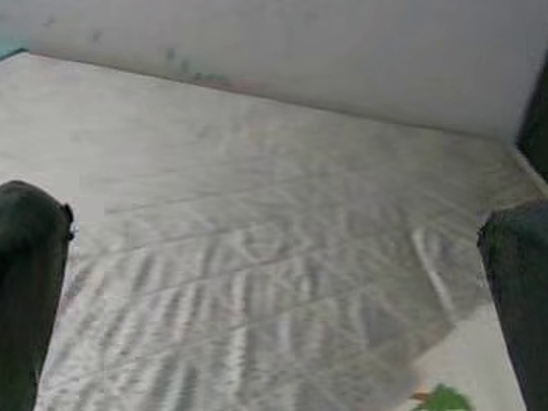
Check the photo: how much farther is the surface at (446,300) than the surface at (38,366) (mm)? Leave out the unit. 815
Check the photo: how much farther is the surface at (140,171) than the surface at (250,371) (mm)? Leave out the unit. 365
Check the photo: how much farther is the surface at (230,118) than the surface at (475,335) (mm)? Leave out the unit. 757
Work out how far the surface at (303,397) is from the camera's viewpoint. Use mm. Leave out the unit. 675
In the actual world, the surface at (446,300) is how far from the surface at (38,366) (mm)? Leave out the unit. 866
